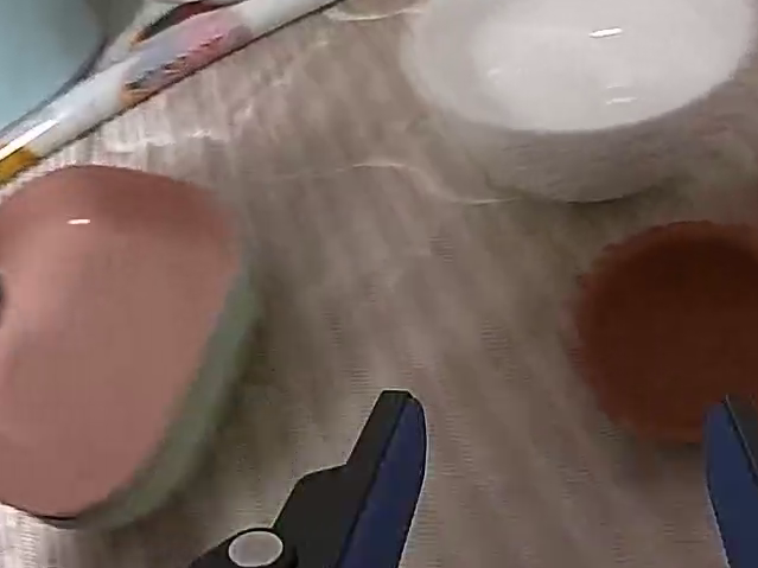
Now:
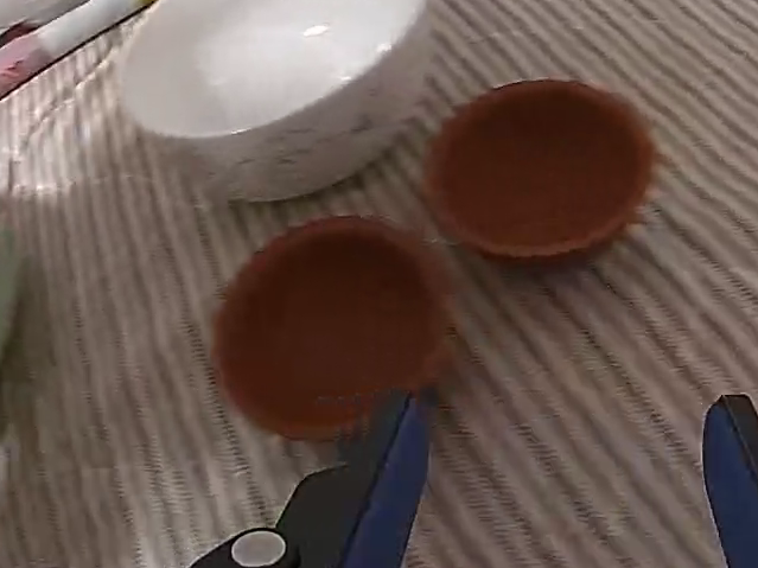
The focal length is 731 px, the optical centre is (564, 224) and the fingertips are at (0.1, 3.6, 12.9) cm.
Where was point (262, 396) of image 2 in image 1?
[633, 400]
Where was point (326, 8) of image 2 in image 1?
[616, 11]
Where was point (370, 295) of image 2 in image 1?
[727, 304]
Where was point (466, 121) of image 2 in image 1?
out of view
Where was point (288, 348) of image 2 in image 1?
[647, 352]
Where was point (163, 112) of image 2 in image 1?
[470, 99]
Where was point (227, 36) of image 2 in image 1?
[517, 29]
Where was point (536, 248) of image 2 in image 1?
out of view
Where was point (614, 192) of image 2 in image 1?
out of view
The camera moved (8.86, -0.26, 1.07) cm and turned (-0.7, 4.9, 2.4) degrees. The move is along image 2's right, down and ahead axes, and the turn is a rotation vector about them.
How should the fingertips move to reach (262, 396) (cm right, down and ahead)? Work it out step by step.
Same point in image 1: (633, 400)
Lens distortion: too large to triangulate
Depth ≈ 18.8 cm
Right of the camera ≈ -8.4 cm
Down from the camera ≈ 4.8 cm
From the fingertips = (right, down, depth) - fingertips = (-8.4, 4.8, 18.8) - (0.1, 3.6, 12.9) = (-8.5, 1.2, 5.9) cm
Between the fingers? no
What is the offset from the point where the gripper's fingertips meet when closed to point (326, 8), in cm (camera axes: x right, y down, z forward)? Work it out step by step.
Same point in image 1: (616, 11)
Lens distortion: too large to triangulate
Depth ≈ 27.7 cm
Right of the camera ≈ -9.7 cm
Down from the camera ≈ -8.8 cm
From the fingertips = (right, down, depth) - fingertips = (-9.7, -8.8, 27.7) - (0.1, 3.6, 12.9) = (-9.8, -12.4, 14.8) cm
Between the fingers? no
